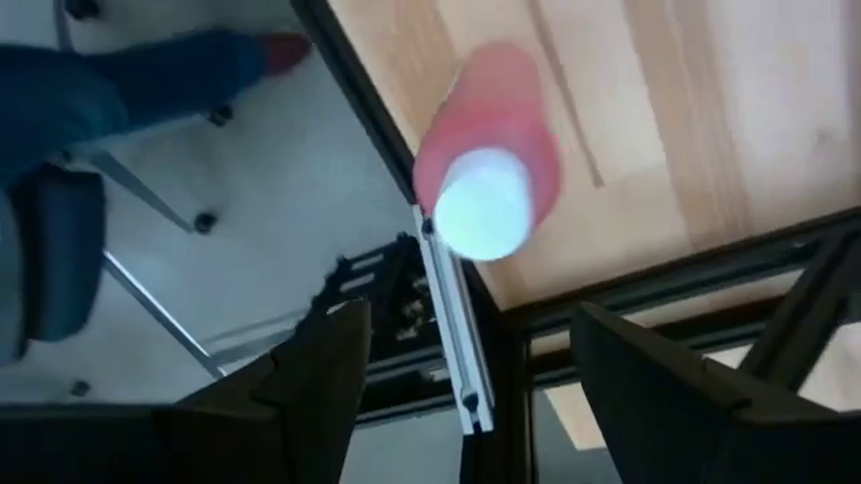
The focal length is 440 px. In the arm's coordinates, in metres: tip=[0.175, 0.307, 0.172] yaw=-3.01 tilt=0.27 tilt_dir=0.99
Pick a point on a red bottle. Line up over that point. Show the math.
Red bottle: pixel (486, 170)
Where the gripper would land: (481, 263)
Error right in the image ≈ -0.001 m
Error up in the image ≈ 0.027 m
Image right, in the arm's axes = (cos(yaw), sin(yaw)) = (cos(-3.01), sin(-3.01)) = (-0.991, -0.131)
Image up, in the arm's axes = (-sin(yaw), cos(yaw)) = (0.131, -0.991)
Move = error right × image right + error up × image up = -0.001 × (-0.991, -0.131) + 0.027 × (0.131, -0.991) = (0.005, -0.027) m
Goal = tip + move = (0.175, 0.307) + (0.005, -0.027) = (0.180, 0.280) m
Distance to move = √(0.005² + (-0.027)²) = 0.027 m
Lined up before moving (within 0.02 m)? 0.027 ≥ 0.02, so no
